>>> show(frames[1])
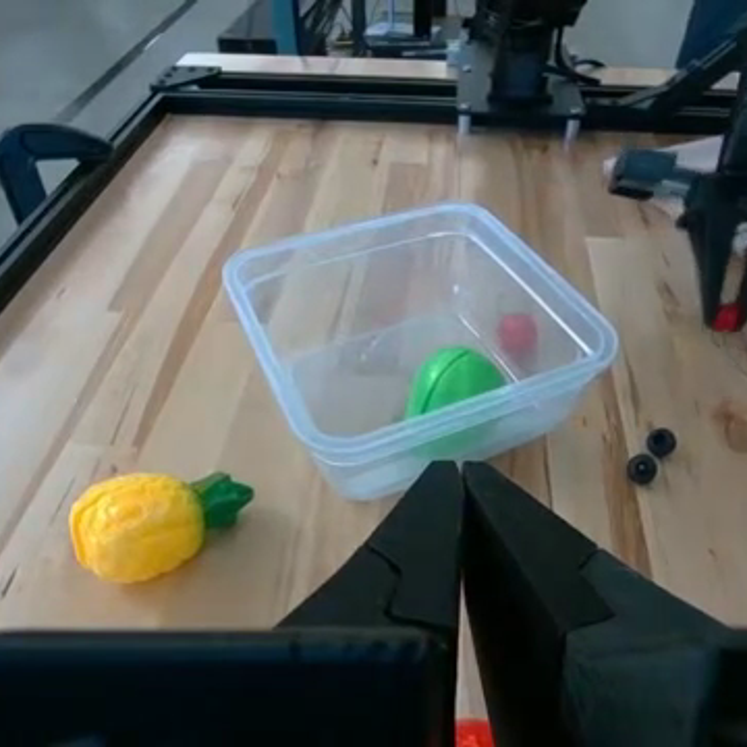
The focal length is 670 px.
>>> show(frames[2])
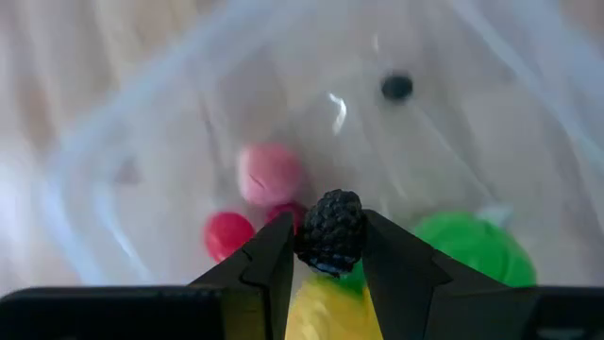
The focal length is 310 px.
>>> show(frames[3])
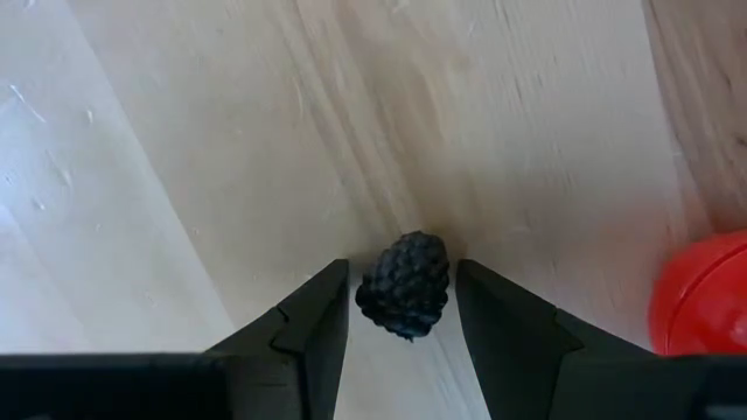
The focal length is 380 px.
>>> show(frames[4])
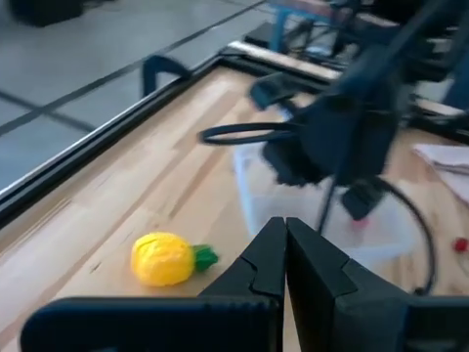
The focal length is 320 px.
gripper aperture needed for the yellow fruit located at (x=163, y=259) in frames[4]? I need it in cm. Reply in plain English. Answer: Just about 4.6 centimeters.
